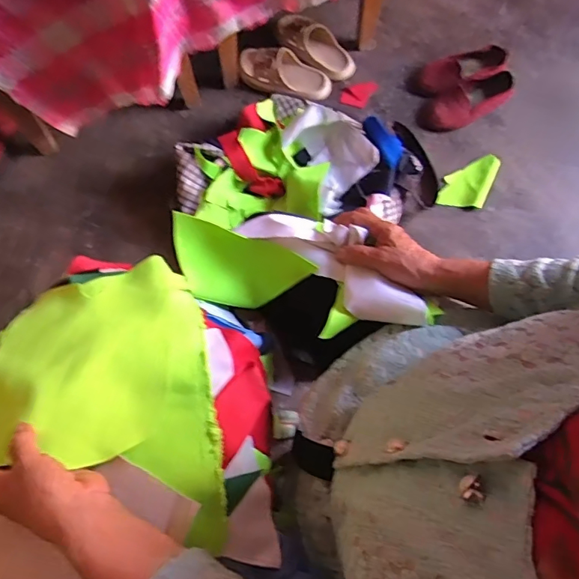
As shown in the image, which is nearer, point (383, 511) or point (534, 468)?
point (534, 468)

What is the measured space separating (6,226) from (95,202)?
188mm

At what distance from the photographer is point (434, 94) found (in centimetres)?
113.8

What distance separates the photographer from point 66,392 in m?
0.45

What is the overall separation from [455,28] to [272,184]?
2.137ft

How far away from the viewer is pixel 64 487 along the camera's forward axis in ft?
1.19

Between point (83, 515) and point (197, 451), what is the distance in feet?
0.40

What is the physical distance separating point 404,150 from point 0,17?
776 millimetres

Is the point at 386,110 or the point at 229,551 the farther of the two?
the point at 386,110

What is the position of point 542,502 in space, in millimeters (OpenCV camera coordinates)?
(116, 98, 224)

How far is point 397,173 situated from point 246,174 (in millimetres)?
307

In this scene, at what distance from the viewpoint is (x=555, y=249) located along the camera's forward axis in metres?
1.04

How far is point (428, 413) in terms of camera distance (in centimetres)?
32.8

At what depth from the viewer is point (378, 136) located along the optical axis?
39.99 inches

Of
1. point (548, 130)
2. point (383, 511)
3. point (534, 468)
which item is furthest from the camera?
point (548, 130)

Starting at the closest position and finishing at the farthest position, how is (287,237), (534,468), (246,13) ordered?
1. (534,468)
2. (287,237)
3. (246,13)

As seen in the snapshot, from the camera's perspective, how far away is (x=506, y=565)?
0.22 meters

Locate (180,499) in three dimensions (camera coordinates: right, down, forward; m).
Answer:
(-0.097, 0.188, 0.437)

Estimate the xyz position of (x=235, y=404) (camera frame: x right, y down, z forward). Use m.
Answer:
(-0.056, 0.119, 0.502)

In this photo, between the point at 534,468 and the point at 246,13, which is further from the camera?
the point at 246,13

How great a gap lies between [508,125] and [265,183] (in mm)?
583

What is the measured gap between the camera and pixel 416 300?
517 mm

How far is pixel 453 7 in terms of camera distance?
1211 mm
